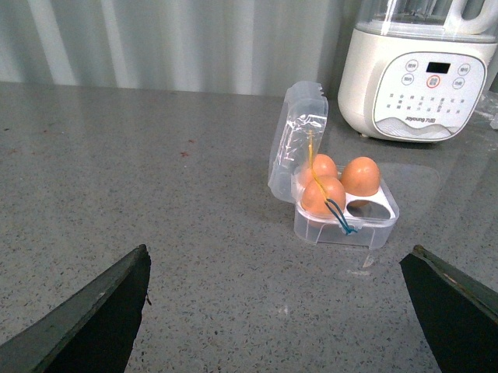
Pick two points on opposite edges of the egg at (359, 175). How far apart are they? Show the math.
Physical span ≈ 4.2 cm
Opposite edges: (352, 161), (370, 195)
Span in the image = sqrt((370 - 352)^2 + (195 - 161)^2) = 38 px
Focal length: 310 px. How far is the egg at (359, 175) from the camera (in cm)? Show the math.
Depth = focal length * physical span / span in the image = 310 * 4.2 / 38 = 34.3 cm
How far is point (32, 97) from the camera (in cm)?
67.1
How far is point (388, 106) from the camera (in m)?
0.486
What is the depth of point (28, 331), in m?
0.064
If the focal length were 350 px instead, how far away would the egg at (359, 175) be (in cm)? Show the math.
Depth = focal length * physical span / span in the image = 350 * 4.2 / 38 = 38.7 cm
